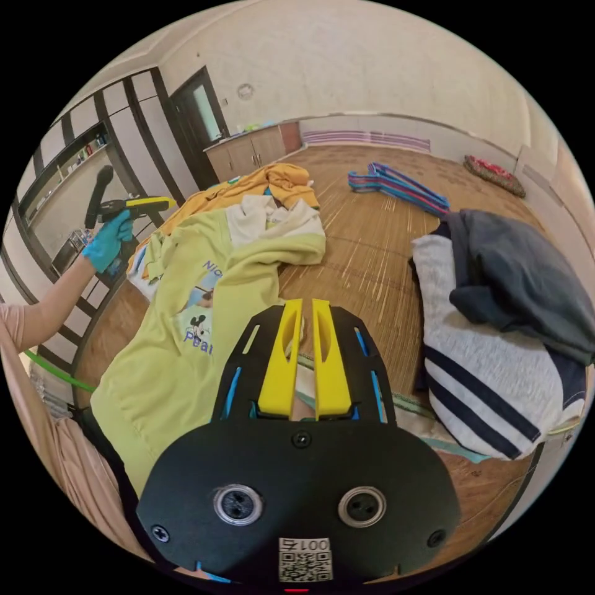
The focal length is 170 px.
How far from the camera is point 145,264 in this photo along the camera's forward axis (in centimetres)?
48.2

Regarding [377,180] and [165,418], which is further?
[377,180]

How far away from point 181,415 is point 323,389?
301mm

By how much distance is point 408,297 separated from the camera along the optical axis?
30.1 cm

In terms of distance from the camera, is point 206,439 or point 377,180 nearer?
point 206,439

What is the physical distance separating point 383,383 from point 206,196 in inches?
40.51

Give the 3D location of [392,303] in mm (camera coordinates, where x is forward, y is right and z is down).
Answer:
(299, 174, 2)

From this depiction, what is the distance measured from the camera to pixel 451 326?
5.75 inches

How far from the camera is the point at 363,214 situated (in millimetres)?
491

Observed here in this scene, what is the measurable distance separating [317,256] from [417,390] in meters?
0.31

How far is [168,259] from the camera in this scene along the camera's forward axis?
428 millimetres

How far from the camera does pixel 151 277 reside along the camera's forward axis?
473 millimetres

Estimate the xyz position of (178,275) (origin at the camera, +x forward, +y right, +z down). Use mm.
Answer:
(379, -310, -68)

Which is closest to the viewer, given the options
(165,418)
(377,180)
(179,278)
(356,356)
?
(356,356)

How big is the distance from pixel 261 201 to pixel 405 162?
4.055ft

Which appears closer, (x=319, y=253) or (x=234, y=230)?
(x=319, y=253)

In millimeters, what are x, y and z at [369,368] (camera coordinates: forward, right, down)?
(71, 31, 30)

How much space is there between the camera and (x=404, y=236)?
0.41 meters

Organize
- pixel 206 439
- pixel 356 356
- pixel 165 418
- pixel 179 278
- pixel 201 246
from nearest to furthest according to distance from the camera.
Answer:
pixel 206 439
pixel 356 356
pixel 165 418
pixel 179 278
pixel 201 246

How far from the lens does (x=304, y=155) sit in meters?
1.29

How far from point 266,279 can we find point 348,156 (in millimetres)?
1418

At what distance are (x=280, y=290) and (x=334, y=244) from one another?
0.19m

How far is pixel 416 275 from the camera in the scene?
327 millimetres
